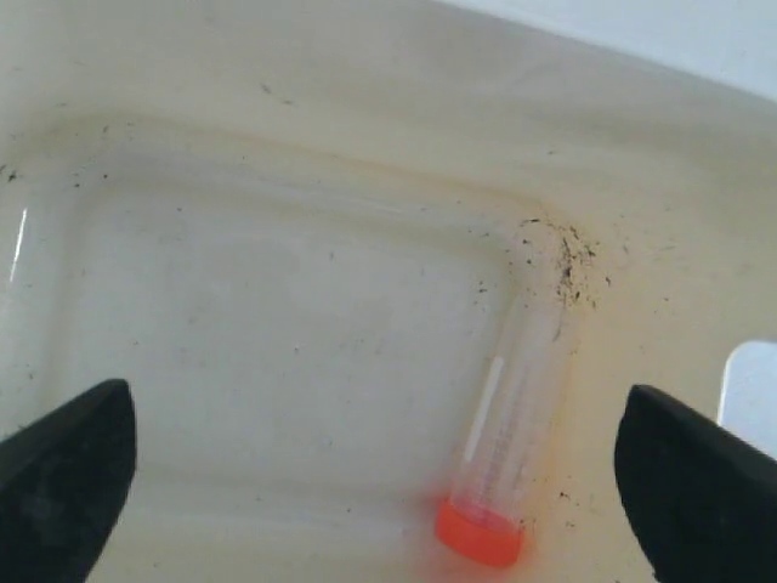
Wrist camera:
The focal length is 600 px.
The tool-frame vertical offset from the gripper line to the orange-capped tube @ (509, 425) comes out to 81 mm down.
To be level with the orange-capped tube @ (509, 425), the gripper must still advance 113 mm.
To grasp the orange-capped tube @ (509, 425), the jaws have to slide right.
